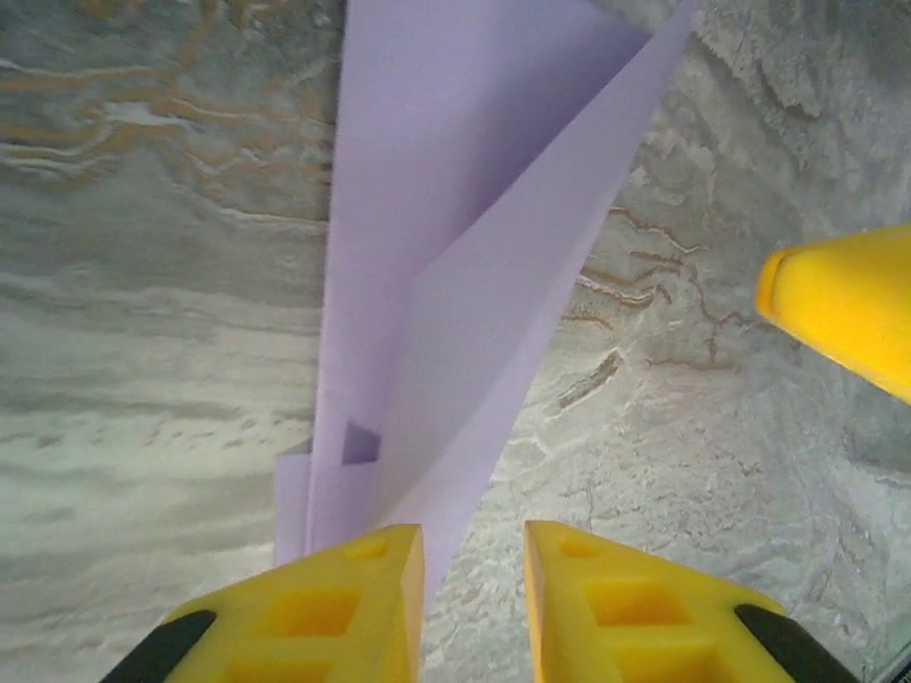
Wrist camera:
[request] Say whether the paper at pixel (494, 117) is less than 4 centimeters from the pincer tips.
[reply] nope
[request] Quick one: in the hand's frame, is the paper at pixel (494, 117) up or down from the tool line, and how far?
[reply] 6.3 centimeters up
